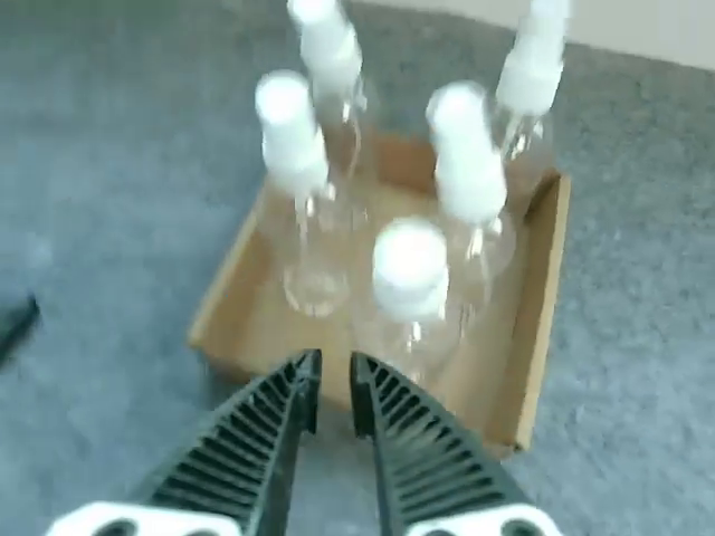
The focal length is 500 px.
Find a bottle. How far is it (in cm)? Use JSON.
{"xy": [306, 222], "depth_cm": 20.9}
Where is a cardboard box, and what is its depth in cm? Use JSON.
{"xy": [247, 328], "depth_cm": 26.3}
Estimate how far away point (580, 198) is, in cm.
31.4
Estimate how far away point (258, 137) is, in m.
0.334
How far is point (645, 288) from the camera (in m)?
0.283
